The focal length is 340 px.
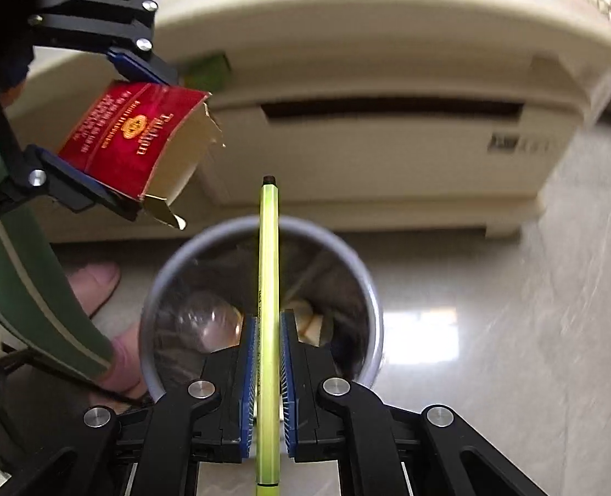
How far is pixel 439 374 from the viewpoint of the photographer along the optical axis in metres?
0.466

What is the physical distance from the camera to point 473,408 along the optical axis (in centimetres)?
43.4

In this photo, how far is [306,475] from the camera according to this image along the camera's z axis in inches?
16.32

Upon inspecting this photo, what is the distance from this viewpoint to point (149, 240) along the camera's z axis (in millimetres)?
623

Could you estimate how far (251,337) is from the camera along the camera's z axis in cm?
10.1

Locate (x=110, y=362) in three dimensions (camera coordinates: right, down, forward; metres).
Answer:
(-0.271, 0.167, 0.401)

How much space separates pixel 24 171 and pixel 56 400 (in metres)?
0.638

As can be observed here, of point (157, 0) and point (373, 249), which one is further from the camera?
point (373, 249)

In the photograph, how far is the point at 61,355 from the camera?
0.303 m

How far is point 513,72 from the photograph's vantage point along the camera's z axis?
0.272 metres

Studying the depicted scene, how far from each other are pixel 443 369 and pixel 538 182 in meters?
0.322

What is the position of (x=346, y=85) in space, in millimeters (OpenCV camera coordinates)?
(46, -168, 321)

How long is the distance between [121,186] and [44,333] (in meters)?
0.284

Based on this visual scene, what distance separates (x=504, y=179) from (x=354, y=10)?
34.2 centimetres

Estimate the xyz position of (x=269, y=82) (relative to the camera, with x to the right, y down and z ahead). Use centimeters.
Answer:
(-3.4, -17.4, 32.5)

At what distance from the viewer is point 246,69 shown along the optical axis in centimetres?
32.3

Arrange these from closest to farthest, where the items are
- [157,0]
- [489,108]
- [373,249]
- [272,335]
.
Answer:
[272,335]
[157,0]
[489,108]
[373,249]

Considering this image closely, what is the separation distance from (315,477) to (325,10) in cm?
55.6

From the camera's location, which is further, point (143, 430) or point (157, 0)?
point (157, 0)

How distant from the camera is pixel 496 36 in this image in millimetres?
219

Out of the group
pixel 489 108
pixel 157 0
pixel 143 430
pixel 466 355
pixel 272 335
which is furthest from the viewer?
pixel 466 355

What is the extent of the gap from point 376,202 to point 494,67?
0.271 m
